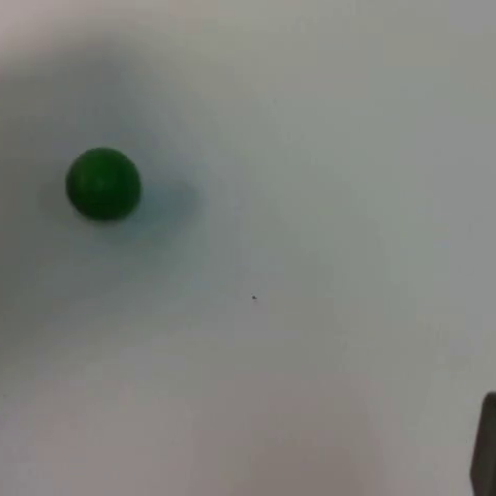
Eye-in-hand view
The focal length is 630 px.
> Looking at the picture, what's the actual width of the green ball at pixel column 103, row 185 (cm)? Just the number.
4.4
